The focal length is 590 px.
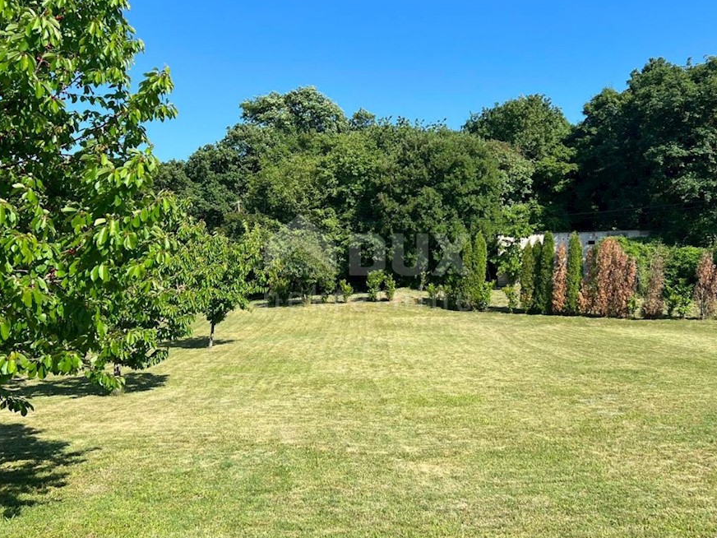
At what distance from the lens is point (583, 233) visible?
40119 millimetres

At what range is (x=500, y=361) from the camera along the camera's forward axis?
606 inches

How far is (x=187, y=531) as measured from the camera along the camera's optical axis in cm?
534

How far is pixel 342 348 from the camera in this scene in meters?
18.6

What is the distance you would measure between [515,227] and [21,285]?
32.6m

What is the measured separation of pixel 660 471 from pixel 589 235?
34934mm

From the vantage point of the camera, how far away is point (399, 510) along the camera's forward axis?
5.80 m

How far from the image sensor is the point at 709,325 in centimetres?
2197

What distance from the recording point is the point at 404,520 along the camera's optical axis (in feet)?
18.2

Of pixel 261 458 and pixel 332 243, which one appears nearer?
pixel 261 458

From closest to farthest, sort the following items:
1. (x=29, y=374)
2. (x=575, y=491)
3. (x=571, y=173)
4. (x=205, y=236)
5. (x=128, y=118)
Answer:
(x=29, y=374) < (x=128, y=118) < (x=575, y=491) < (x=205, y=236) < (x=571, y=173)

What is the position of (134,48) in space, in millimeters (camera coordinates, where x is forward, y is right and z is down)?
(5549, -2089, -2061)

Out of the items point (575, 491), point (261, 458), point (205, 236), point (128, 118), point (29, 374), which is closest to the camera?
point (29, 374)

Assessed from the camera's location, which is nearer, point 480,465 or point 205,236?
point 480,465

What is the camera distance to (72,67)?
431 cm

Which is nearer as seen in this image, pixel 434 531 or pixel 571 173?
pixel 434 531

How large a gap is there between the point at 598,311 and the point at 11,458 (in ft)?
76.7

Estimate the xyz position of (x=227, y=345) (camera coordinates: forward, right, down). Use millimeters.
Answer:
(20305, -4459, 2610)

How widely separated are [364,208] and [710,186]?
65.6 ft

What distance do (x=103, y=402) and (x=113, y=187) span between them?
9.11 meters

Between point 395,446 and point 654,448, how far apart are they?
10.9ft

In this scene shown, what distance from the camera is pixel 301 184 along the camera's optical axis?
38.9 metres

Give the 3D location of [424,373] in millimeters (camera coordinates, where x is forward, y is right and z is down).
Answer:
(13944, 1556, 2438)
